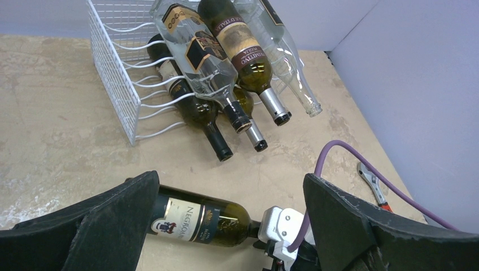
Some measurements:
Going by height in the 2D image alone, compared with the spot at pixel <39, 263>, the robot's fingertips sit higher.
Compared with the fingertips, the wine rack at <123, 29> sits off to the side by 21 cm to the left.
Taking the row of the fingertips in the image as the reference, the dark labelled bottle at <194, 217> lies below it.
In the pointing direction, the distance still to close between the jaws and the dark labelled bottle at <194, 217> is 6 cm.
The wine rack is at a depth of 45 cm.
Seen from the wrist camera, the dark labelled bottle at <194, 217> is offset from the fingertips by 6 cm to the left.
